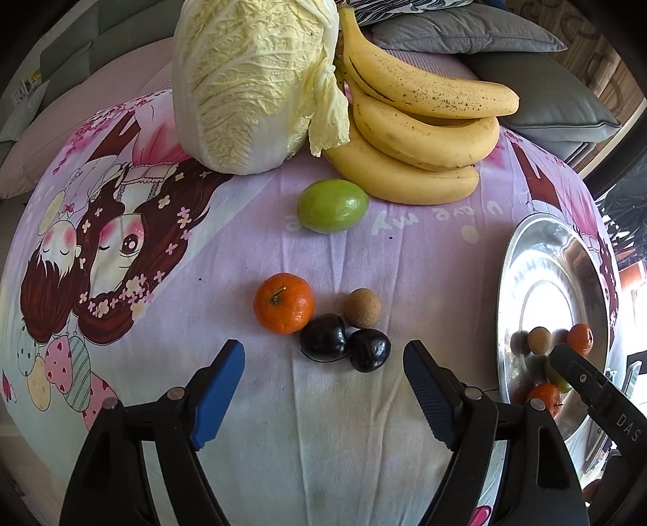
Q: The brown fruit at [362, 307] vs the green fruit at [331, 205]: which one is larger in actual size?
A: the green fruit
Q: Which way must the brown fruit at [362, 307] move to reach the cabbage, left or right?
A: left
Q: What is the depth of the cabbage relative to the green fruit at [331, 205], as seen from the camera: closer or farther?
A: closer
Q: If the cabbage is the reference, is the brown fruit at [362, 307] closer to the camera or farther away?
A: farther
